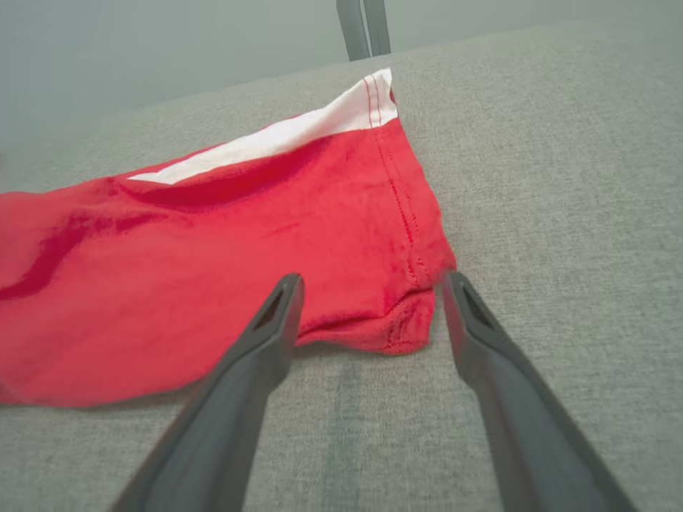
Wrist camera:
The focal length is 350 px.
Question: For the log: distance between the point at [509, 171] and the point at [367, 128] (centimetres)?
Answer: 8.4

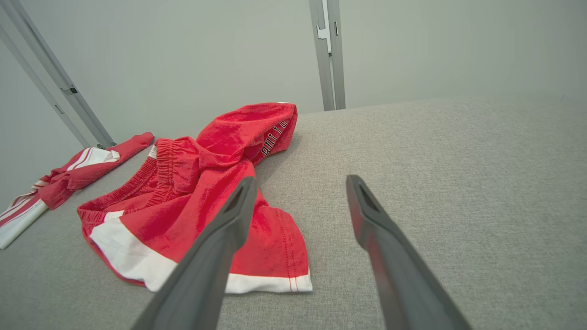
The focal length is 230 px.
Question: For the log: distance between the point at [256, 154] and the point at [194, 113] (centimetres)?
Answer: 68.5

